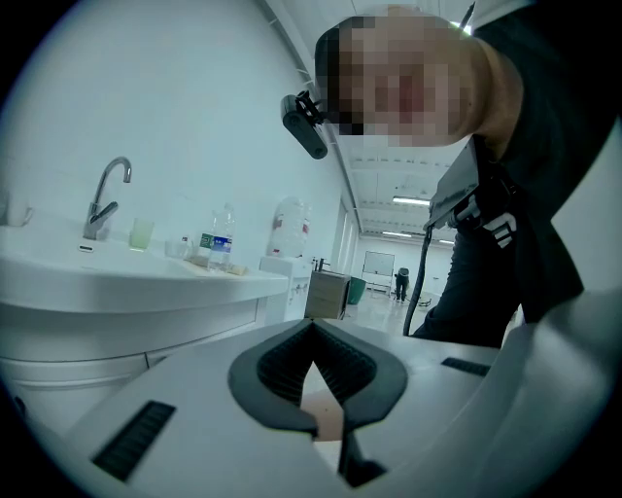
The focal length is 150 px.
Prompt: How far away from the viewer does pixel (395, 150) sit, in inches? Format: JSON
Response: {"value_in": 82.1}

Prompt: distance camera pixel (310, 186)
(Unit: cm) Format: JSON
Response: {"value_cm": 163.9}

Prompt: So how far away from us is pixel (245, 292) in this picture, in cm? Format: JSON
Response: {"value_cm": 29.8}

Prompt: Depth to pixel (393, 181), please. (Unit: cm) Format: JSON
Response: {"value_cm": 294.2}

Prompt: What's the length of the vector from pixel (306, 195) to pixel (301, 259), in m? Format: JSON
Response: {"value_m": 0.780}

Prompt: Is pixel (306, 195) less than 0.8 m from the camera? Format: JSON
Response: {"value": false}

